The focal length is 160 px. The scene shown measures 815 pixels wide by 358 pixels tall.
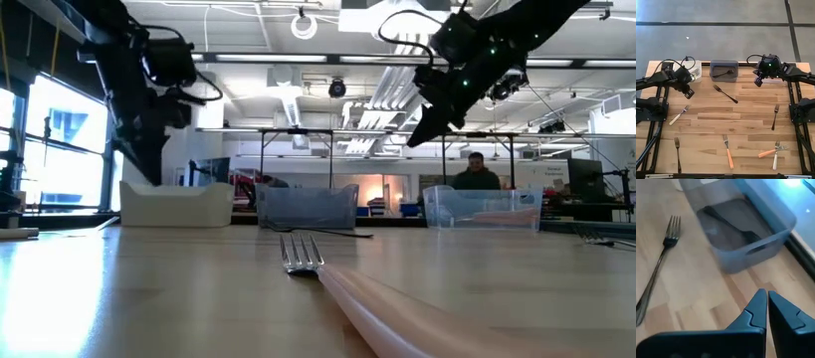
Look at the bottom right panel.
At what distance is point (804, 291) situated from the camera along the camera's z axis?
26.4cm

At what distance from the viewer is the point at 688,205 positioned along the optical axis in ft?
1.247

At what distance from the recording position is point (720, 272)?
0.294m

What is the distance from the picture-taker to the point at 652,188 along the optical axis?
41.1 cm

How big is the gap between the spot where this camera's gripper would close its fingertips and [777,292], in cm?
17.5

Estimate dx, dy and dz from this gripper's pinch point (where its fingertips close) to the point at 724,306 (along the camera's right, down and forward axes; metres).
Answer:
(-0.031, 0.043, 0.159)

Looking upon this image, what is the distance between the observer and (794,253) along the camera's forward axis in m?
0.293

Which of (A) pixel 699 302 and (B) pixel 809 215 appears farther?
(B) pixel 809 215

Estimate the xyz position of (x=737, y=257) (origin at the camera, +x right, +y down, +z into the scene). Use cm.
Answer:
(1.9, -1.6, 24.0)

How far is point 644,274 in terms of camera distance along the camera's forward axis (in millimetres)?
303

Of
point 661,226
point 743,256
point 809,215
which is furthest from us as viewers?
point 809,215

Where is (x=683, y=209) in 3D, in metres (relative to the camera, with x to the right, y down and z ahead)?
(-0.091, -0.129, 0.373)

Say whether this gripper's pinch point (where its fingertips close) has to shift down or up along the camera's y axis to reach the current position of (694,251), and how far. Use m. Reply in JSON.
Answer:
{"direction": "up", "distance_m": 0.050}

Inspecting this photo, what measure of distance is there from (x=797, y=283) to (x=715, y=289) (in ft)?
0.475

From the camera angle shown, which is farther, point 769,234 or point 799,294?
point 769,234

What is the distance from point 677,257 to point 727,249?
0.094 m

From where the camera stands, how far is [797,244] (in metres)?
0.291

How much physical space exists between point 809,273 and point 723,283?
0.157 meters

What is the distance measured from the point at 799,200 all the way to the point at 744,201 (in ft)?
5.128

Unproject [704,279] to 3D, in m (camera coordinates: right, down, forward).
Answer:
(-0.034, 0.019, 0.290)

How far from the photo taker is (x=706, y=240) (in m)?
0.330

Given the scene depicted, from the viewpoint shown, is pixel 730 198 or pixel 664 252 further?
pixel 730 198

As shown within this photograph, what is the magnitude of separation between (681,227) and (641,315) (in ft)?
0.587

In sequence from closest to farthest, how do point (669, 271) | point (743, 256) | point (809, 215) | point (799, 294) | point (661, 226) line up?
point (743, 256) → point (799, 294) → point (669, 271) → point (661, 226) → point (809, 215)

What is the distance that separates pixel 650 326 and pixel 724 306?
0.364 feet

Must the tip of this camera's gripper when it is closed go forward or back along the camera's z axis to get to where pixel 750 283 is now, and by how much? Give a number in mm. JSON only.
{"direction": "forward", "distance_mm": 175}

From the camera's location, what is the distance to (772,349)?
228mm
